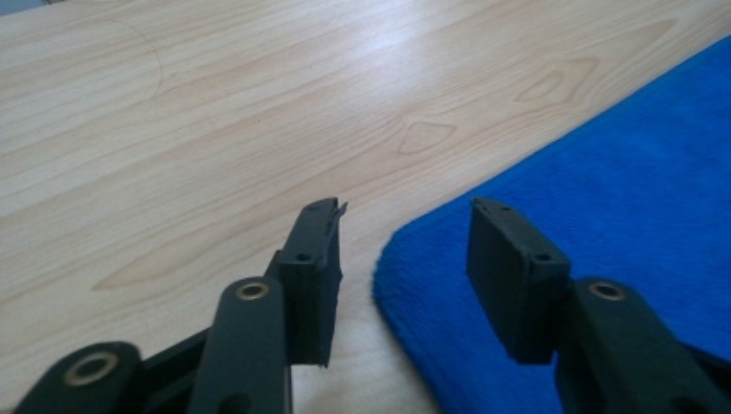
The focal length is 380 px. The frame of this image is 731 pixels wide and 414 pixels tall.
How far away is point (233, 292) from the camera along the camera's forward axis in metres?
0.069

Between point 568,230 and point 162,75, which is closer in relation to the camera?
point 568,230

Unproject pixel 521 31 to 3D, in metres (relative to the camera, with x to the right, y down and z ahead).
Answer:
(0.089, -0.100, 0.213)

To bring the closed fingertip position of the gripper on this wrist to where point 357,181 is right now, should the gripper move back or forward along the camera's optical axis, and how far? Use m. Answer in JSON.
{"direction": "forward", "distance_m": 0.043}

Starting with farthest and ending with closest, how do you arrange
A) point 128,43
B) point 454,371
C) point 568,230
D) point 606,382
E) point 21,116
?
point 128,43 → point 21,116 → point 568,230 → point 454,371 → point 606,382

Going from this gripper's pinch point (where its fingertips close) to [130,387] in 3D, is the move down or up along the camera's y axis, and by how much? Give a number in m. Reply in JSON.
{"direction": "down", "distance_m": 0.018}

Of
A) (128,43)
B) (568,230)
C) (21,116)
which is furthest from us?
(128,43)

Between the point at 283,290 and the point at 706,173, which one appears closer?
the point at 283,290

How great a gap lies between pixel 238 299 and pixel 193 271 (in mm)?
78

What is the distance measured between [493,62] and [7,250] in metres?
0.228

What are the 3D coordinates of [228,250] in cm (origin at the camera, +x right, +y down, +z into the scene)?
(-5.1, 1.6, 13.9)

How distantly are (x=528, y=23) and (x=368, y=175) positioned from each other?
0.477ft

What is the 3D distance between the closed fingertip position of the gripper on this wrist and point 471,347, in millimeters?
48

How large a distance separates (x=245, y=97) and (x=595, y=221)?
16.4 centimetres

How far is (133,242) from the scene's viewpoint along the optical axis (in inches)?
5.48

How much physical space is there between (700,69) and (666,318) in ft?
0.491

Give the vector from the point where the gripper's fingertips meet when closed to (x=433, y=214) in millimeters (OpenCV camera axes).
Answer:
(17, -4, 36)

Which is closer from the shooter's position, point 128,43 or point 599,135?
point 599,135

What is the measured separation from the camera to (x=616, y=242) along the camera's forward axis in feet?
0.477

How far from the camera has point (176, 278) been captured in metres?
0.133

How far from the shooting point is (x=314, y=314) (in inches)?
2.92

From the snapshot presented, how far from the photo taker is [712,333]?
0.422 feet

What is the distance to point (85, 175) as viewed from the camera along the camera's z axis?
15.3 cm

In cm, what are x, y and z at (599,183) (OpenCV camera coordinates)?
(9.9, -1.0, 15.9)

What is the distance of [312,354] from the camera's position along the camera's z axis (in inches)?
3.02

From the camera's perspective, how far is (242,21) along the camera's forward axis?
20.8 cm

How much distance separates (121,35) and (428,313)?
212mm
